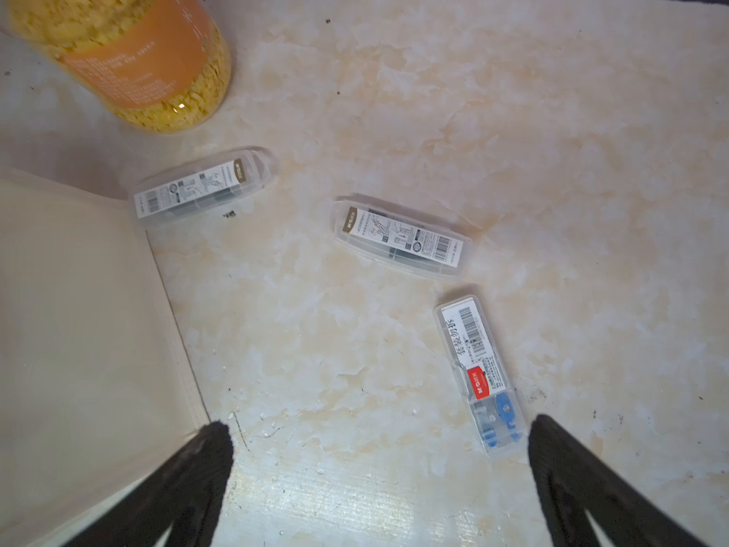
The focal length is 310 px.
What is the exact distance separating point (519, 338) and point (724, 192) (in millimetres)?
254

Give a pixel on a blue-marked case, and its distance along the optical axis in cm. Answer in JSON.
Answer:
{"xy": [479, 374], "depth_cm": 26.7}

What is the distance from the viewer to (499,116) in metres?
0.320

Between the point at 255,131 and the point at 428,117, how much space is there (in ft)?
0.622

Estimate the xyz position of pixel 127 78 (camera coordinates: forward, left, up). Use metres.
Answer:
(0.263, 0.198, 0.153)

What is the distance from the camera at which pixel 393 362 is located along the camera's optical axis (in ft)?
0.954

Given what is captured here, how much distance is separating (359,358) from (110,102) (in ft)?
1.042

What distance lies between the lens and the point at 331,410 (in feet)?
0.949

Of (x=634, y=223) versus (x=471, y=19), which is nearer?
(x=634, y=223)

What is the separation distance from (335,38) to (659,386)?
18.54 inches

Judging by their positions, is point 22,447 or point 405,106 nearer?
point 22,447

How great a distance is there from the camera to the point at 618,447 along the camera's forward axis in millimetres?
262

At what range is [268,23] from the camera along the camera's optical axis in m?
0.362

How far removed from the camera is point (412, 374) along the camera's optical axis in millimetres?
288

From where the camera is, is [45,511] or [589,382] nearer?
[45,511]

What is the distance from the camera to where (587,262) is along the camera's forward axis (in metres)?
0.289

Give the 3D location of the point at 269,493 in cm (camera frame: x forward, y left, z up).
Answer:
(28.3, 8.4, -18.3)

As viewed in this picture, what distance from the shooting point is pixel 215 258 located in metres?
0.322

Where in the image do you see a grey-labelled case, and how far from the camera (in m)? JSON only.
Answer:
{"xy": [199, 190], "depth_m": 0.316}
